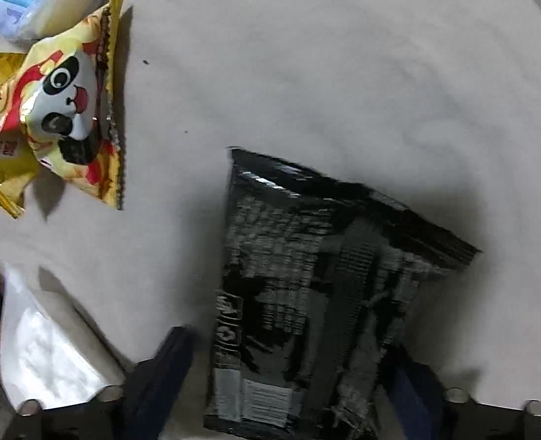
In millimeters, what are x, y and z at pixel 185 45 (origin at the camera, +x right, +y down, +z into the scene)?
(-25, -52, 77)

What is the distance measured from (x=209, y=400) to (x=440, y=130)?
4.66 inches

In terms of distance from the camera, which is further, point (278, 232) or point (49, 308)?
point (49, 308)

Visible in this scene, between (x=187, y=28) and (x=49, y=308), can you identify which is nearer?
(x=187, y=28)

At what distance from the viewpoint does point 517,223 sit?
70 millimetres

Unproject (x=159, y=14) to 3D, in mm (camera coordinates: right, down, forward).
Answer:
(-35, -66, 76)

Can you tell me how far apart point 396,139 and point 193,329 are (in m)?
0.086

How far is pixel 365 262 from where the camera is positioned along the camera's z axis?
0.074 m

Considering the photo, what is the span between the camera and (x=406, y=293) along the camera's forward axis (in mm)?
74

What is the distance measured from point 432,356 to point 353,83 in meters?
0.088

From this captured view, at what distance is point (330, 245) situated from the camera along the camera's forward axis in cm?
7.5

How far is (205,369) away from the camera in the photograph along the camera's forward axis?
0.098 metres

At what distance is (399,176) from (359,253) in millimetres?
23

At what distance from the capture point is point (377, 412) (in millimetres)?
90

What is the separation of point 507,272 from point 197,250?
98 millimetres

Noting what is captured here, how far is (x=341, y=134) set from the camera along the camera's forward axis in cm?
7.6

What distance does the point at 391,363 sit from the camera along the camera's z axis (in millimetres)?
80

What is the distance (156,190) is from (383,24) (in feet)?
0.268

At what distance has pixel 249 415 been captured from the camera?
0.090 m

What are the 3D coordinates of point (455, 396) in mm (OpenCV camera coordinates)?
(50, 46, 61)
